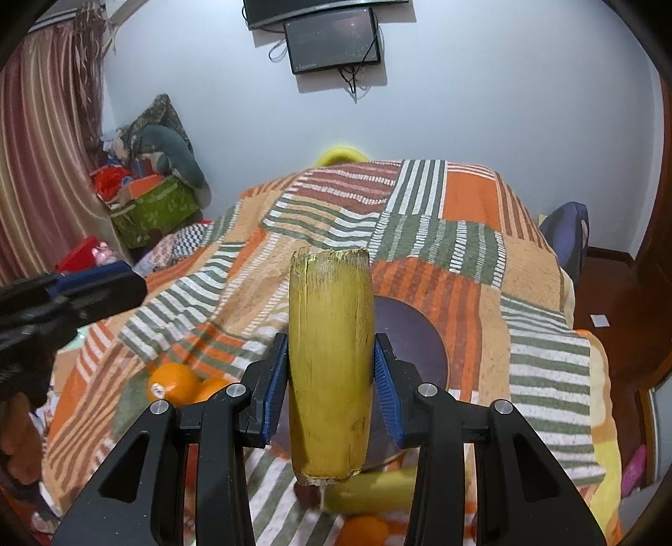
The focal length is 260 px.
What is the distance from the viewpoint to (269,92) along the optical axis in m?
1.01

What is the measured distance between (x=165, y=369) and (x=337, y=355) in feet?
0.78

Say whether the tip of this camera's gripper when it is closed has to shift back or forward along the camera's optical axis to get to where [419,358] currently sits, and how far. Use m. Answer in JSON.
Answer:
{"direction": "forward", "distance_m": 0.100}

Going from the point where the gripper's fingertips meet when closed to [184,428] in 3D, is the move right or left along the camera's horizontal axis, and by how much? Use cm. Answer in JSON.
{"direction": "left", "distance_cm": 4.5}

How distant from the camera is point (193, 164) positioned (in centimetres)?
126.9

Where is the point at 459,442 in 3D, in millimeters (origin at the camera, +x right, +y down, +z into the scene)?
(34, 42, 51)

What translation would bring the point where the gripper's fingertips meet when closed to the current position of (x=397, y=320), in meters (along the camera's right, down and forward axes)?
(0.073, 0.008, 0.140)

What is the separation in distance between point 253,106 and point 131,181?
0.84 metres

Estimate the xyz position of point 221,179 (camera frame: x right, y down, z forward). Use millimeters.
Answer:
(-646, -602, 1404)

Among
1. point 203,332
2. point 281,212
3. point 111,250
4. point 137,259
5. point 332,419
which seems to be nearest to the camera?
point 332,419

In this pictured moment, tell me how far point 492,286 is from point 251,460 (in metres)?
0.36

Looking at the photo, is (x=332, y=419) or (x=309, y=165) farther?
(x=309, y=165)

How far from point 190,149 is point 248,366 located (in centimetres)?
164.3

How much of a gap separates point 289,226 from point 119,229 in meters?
1.47

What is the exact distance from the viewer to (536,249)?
0.33 m

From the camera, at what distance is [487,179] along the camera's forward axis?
18.14 inches

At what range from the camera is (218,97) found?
1.05m

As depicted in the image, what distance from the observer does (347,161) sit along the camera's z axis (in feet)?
3.80

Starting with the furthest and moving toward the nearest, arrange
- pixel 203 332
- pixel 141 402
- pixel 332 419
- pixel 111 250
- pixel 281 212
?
pixel 111 250
pixel 281 212
pixel 203 332
pixel 141 402
pixel 332 419

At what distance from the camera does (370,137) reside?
1.07 metres

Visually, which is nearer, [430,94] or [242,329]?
[242,329]

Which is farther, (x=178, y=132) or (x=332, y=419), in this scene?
(x=178, y=132)

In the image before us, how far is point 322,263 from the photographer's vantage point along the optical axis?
10.2 cm

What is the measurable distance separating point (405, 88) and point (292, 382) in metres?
1.22

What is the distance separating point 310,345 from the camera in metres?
0.10

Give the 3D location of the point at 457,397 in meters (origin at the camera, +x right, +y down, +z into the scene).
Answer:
(0.117, 0.108, 0.197)

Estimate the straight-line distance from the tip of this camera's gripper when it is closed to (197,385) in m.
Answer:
0.20
